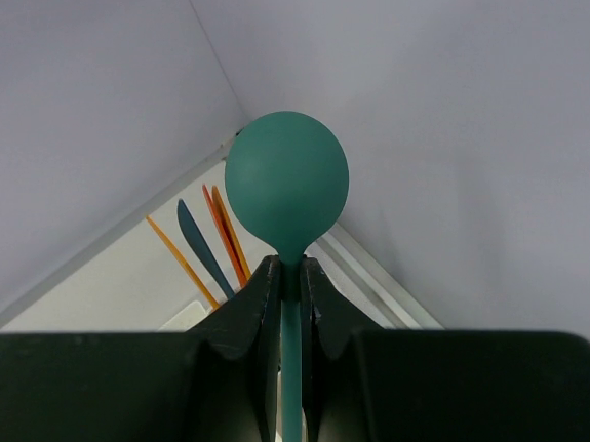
How far is the point at (399, 138) from me, looking through this camera?
Options: 38 cm | 25 cm
25 cm
How far is the point at (75, 200) from me, looking through this camera?
Options: 28 cm | 46 cm
46 cm
How far is the point at (350, 242) from me, looking through this camera?
Options: 47 cm | 102 cm | 22 cm | 10 cm
47 cm
How far is the point at (181, 238) from me, looking through this camera?
Options: 84 cm | 148 cm | 27 cm | 47 cm
47 cm
How far is the point at (61, 46) from me, looking through this camera?
Options: 35 cm | 22 cm | 56 cm
35 cm
How far is the point at (4, 236) from me, looking through this camera?
Options: 95 cm | 43 cm
43 cm
Distance from the point at (61, 46) to the point at (186, 55)?
Options: 53 cm | 12 cm | 26 cm
12 cm
